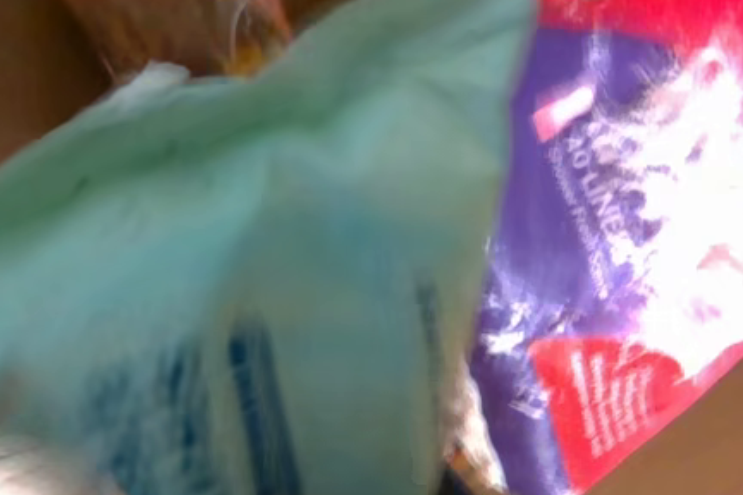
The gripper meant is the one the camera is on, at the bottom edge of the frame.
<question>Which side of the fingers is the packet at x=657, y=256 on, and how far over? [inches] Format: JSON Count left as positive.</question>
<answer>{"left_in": -3.1}</answer>
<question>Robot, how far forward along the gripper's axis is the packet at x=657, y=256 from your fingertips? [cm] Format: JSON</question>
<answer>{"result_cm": 4.8}</answer>
